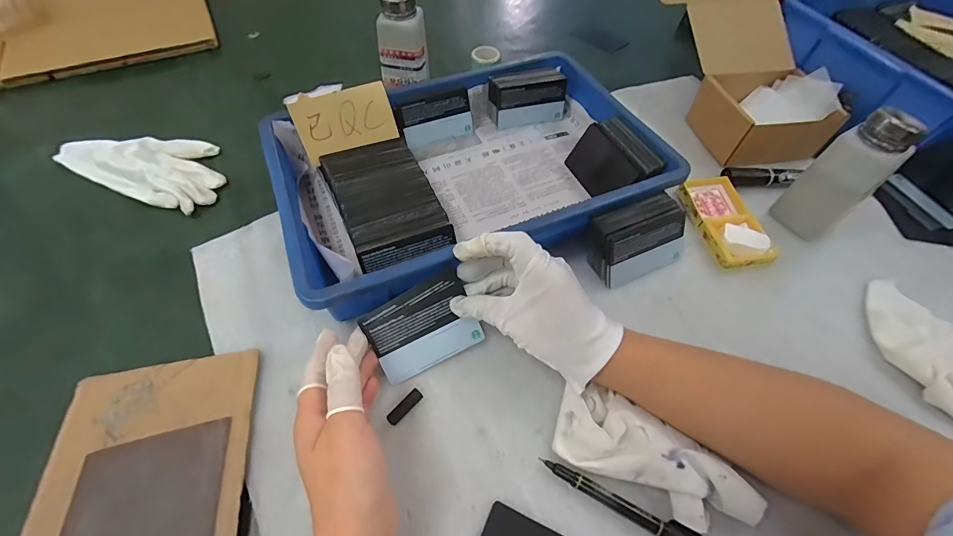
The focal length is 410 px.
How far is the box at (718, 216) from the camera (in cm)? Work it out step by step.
Endpoints: (699, 179), (752, 266)
True size ≈ 10.7 cm
Size in the image = √((752 − 699)² + (266 − 179)²) = 102 px
Depth = focal length × true size ÷ size in the image = 410 × 10.7 ÷ 102 = 43.0 cm
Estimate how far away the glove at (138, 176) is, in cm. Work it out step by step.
Endpoints: (67, 142), (223, 186)
True size ≈ 18.1 cm
Size in the image = √((223 − 67)² + (186 − 142)²) = 162 px
Depth = focal length × true size ÷ size in the image = 410 × 18.1 ÷ 162 = 45.8 cm
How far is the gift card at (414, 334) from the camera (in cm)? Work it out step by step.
Endpoints: (368, 341), (464, 290)
True size ≈ 8.9 cm
Size in the image = √((464 − 368)² + (341 − 290)²) = 109 px
Depth = focal length × true size ÷ size in the image = 410 × 8.9 ÷ 109 = 33.5 cm
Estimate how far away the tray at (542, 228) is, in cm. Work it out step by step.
Endpoints: (283, 245), (682, 156)
True size ≈ 42.6 cm
Size in the image = √((682 − 283)² + (245 − 156)²) = 409 px
Depth = focal length × true size ÷ size in the image = 410 × 42.6 ÷ 409 = 42.7 cm
